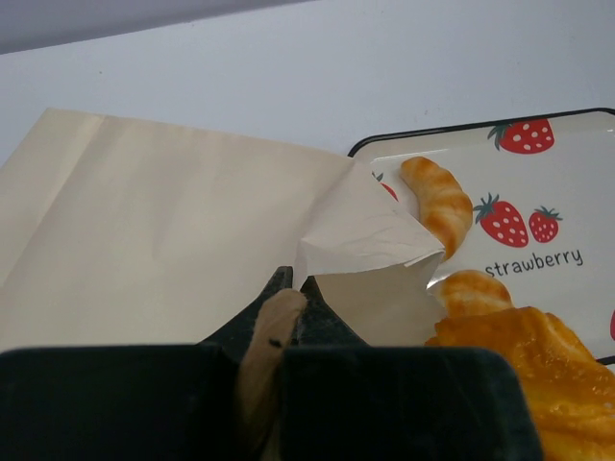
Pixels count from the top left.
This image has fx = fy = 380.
> How distant is the cream bag at [163, 240] from the tray at [548, 215]?
A. 0.392 m
B. 0.776 m
C. 0.198 m
D. 0.100 m
A
> Out of the cream bag at [163, 240] and the spot at [439, 154], which is closer in?
A. the spot at [439, 154]
B. the cream bag at [163, 240]
B
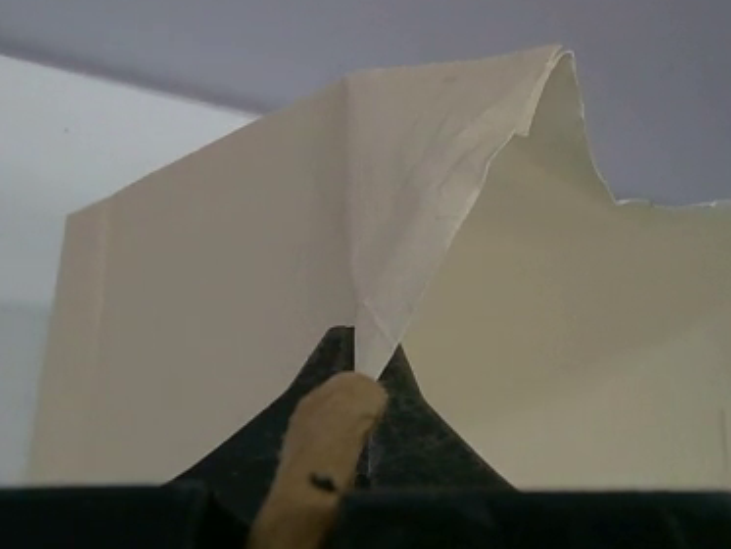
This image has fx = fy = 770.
> How distant is the spot at [32, 275] from the spot at [281, 410]?
A. 0.657 m
B. 0.432 m
B
> Out of the spot at [14, 99] and the spot at [281, 410], which is closer in?
A. the spot at [14, 99]
B. the spot at [281, 410]
B
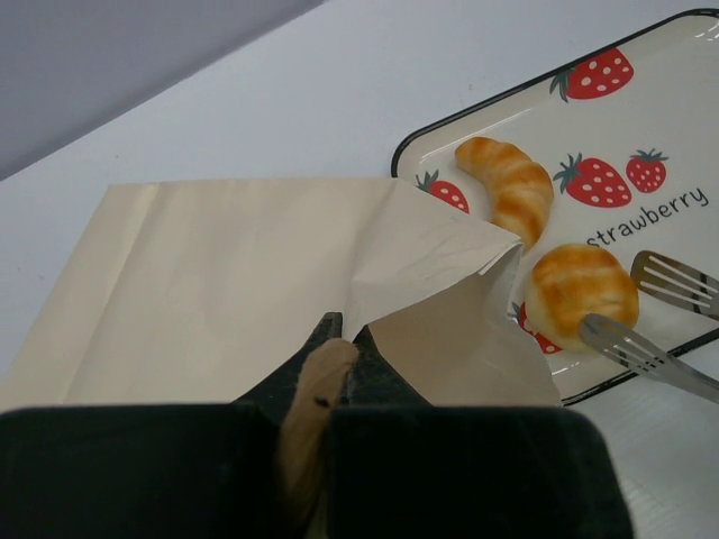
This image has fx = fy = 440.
> How distant is the spot at [681, 368] from the croissant at [508, 185]?
A. 0.444 m
B. 0.288 m
C. 0.187 m
D. 0.121 m
C
> Out of the round roll at [581, 290] and the spot at [280, 261], which is closer in?
A. the round roll at [581, 290]
B. the spot at [280, 261]
A
